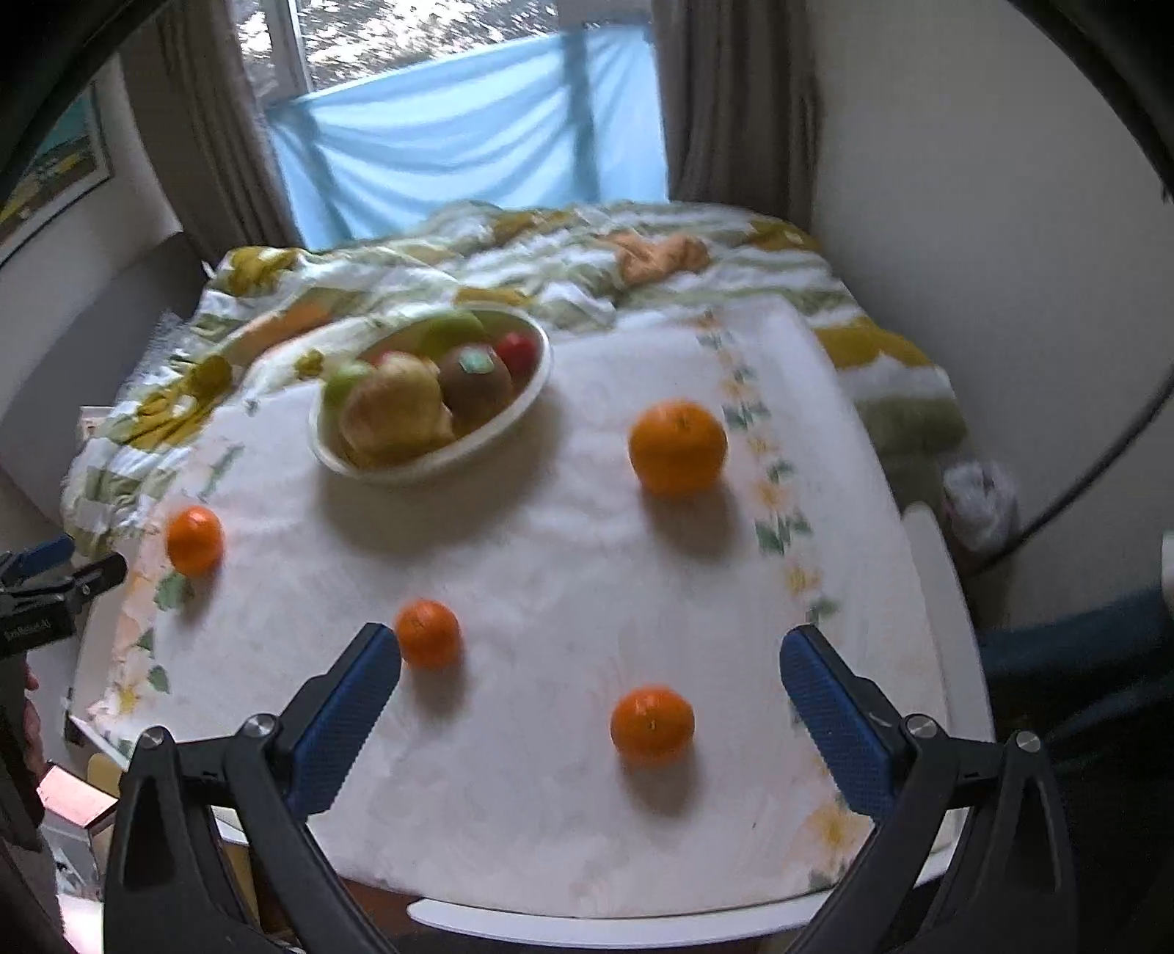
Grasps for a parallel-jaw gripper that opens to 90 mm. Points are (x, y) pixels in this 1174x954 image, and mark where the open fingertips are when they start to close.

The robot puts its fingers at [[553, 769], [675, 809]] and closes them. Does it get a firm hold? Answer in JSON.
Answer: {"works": false, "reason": "misses"}

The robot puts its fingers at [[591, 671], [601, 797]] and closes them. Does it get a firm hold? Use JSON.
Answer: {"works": false, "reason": "slips"}

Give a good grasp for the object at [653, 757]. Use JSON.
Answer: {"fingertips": [[591, 710], [711, 741]]}

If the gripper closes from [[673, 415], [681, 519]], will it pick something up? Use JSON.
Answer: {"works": true}

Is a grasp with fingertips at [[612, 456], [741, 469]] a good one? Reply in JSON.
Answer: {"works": true}

